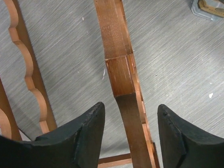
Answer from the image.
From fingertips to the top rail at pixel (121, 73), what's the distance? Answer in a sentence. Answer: From the fingertips, the distance to the top rail at pixel (121, 73) comes to 0.043 m.
